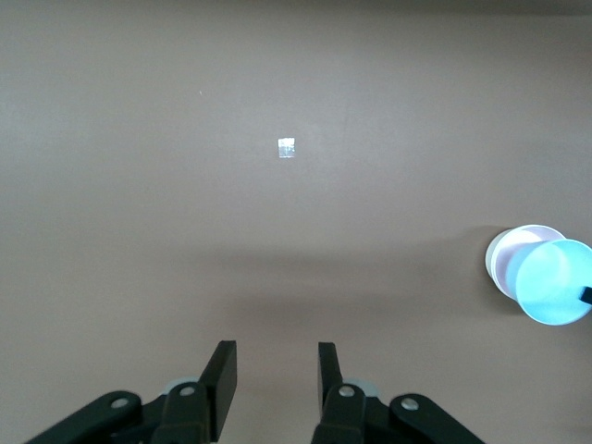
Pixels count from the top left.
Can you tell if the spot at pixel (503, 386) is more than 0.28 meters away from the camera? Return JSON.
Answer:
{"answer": true}
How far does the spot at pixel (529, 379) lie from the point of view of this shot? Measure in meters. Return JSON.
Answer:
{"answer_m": 0.596}
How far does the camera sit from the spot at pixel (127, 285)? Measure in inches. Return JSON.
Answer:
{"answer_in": 23.8}
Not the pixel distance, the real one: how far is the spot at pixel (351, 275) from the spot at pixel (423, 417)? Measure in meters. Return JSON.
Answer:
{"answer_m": 0.490}
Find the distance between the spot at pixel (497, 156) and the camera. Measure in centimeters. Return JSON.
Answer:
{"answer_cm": 56.0}
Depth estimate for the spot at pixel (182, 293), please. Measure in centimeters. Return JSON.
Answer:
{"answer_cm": 60.2}
